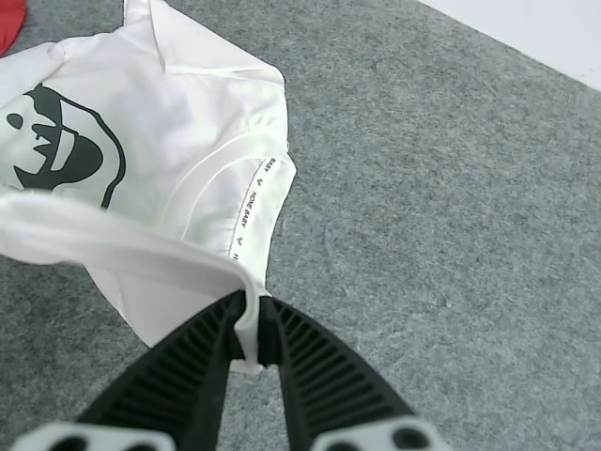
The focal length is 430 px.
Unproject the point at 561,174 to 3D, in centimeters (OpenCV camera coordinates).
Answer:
(21.6, -3.9, 34.8)

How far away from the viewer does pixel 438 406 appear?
0.893 feet

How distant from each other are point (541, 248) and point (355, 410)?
297 mm

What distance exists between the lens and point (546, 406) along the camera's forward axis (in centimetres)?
28.2

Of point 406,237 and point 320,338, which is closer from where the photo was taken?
point 320,338

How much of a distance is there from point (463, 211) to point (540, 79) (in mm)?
157

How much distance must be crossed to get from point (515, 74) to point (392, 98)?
0.389 ft

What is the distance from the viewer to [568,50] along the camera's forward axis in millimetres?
368

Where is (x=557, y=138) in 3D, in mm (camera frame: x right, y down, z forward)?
(220, -70, 359)

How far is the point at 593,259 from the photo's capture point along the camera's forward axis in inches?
12.80

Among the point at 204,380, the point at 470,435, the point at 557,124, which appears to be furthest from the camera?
the point at 557,124

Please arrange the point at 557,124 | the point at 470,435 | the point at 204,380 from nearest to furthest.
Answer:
1. the point at 204,380
2. the point at 470,435
3. the point at 557,124

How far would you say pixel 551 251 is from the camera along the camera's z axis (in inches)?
12.72

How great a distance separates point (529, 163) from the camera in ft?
1.137

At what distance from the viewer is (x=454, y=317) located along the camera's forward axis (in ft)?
0.965

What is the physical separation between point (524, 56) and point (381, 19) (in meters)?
0.133

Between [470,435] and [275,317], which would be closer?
[275,317]

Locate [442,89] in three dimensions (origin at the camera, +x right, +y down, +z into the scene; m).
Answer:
(0.124, -0.110, 0.358)

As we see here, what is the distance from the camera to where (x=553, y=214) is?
0.334 meters

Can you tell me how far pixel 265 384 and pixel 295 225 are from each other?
105 mm

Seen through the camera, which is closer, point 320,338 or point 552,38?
point 320,338

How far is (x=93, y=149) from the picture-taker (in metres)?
0.248

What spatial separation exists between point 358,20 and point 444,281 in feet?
0.763
